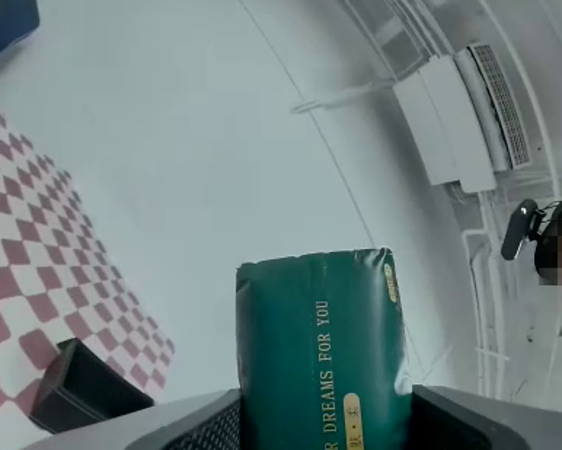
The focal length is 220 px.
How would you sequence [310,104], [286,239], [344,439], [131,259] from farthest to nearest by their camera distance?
[310,104], [286,239], [131,259], [344,439]

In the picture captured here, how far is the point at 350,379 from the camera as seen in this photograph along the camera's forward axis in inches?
3.45

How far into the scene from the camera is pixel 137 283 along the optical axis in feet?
3.197

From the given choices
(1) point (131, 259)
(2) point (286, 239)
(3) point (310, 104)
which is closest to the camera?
(1) point (131, 259)

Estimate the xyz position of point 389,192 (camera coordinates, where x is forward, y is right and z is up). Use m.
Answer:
(1.719, 0.887, 0.301)

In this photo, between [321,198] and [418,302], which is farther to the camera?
[418,302]

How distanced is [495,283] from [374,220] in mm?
1273

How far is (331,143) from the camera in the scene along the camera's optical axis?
5.093ft

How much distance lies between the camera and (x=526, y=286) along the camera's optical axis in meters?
1.333

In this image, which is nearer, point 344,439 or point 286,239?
point 344,439

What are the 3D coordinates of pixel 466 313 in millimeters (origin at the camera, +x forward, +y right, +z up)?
(2014, 2364, -1043)

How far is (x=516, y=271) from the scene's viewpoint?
55.45 inches

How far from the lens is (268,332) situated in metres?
0.108

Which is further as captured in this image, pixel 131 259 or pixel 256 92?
pixel 256 92

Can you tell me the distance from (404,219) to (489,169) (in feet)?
2.635

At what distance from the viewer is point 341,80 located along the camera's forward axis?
5.533 feet

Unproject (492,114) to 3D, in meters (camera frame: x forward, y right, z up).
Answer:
(1.041, 1.330, 0.852)

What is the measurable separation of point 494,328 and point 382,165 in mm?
1902

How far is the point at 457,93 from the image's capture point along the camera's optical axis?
1146 mm

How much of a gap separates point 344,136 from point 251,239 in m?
1.053

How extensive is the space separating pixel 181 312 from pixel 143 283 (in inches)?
9.06

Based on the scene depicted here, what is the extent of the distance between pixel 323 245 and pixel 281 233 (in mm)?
296

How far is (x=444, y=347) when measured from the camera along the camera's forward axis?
5.797 feet
